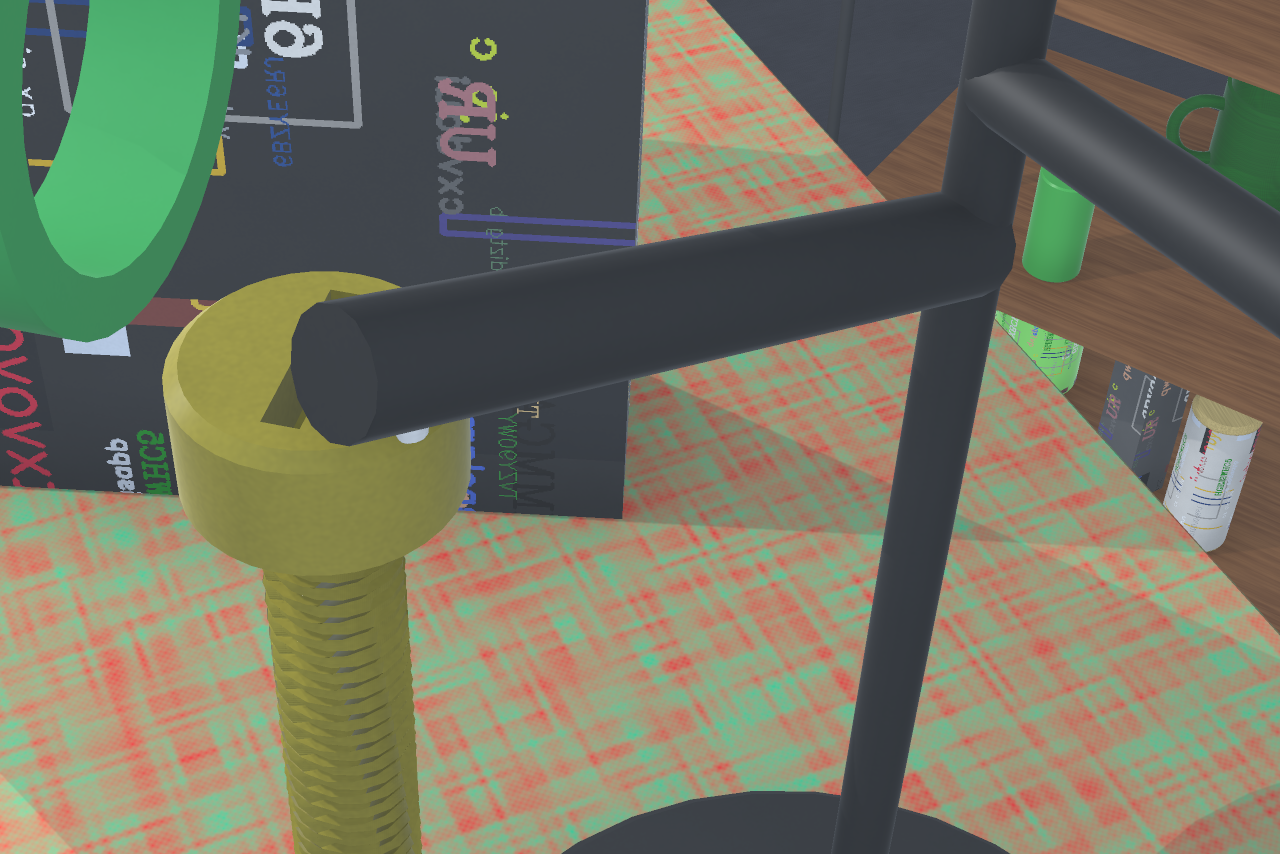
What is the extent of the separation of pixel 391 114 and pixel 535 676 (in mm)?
133

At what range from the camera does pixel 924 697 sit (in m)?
0.491

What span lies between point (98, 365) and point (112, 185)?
0.448 feet

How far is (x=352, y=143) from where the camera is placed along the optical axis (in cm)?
45.4

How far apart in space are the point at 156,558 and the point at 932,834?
0.198 meters

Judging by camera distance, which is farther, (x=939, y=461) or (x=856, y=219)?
(x=939, y=461)

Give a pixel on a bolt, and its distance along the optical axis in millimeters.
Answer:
(316,529), 207 millimeters

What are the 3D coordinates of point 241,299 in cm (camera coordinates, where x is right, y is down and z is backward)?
(-4.1, -1.3, -21.8)

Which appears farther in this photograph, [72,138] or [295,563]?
[72,138]

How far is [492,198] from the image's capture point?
462 mm

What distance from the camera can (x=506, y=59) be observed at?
438 millimetres

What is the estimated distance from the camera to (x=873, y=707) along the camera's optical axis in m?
0.312

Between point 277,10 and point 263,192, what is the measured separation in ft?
0.153

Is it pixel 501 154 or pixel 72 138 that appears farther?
pixel 501 154

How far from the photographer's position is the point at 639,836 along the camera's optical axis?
44.2 centimetres

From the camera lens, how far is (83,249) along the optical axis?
1.171ft

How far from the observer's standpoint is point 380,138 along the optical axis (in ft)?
1.485

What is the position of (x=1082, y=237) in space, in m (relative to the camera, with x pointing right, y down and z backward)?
(0.310, -0.133, -1.493)
